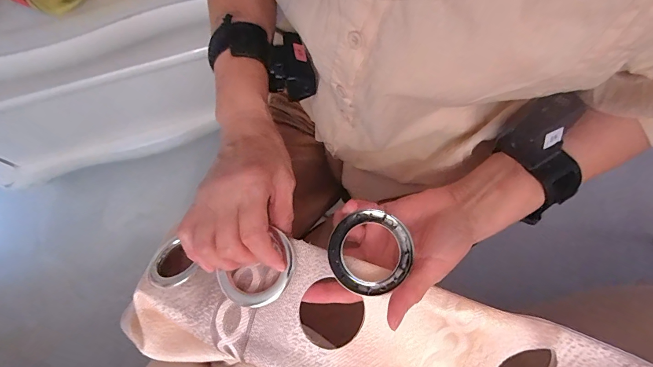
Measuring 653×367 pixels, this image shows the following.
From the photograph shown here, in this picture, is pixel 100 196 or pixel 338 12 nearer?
pixel 338 12

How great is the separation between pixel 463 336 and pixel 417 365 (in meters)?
0.043

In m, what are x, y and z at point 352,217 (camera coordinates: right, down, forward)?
(0.020, 0.026, 0.274)

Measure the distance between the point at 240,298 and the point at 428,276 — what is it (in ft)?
0.471

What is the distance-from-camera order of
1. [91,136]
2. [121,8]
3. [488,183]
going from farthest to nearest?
[91,136], [121,8], [488,183]

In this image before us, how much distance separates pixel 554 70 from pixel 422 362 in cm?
22.9

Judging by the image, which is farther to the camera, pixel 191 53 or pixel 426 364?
pixel 191 53

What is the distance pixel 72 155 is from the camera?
2.590 feet

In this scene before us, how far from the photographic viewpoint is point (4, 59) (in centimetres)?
49.4

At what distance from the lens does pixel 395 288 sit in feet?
0.852

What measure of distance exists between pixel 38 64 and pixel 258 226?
52.0cm

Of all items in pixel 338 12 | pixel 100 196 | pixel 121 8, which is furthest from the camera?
pixel 100 196

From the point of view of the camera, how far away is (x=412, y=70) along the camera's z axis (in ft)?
0.744

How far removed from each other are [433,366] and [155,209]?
2.773ft

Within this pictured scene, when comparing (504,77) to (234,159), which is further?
(234,159)

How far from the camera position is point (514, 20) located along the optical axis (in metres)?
0.188

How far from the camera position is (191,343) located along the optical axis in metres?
0.322

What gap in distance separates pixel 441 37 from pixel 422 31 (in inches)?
0.47

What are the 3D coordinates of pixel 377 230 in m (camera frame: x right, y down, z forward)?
(0.044, 0.041, 0.309)

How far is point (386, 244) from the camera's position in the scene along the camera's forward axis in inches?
11.83

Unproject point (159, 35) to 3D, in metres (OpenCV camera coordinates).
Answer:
(-0.268, -0.237, 0.566)

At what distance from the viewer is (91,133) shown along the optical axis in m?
0.780

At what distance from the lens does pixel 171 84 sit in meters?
0.759
